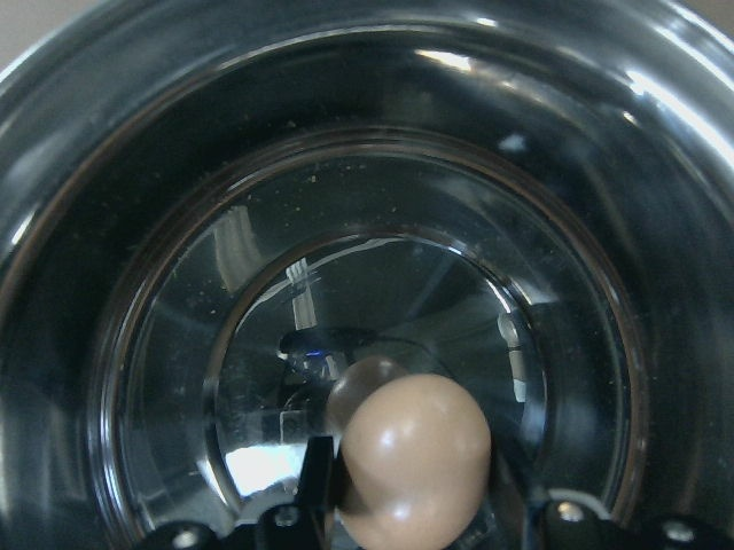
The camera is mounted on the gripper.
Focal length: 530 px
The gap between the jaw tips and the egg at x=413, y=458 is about 2.3 centimeters.
